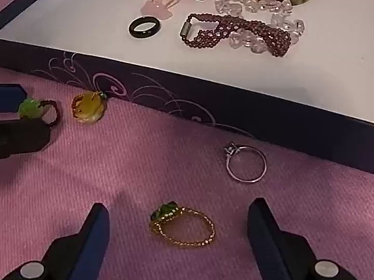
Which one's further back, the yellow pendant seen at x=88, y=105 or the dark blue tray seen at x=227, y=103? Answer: It's the yellow pendant.
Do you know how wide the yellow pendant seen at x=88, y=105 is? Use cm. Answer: That'd be about 2.1 cm.
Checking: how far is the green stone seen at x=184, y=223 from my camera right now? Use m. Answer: The camera is 0.127 m from the green stone seen at x=184, y=223.
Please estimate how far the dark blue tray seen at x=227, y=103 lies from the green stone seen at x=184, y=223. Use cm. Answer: Looks like 5.4 cm.
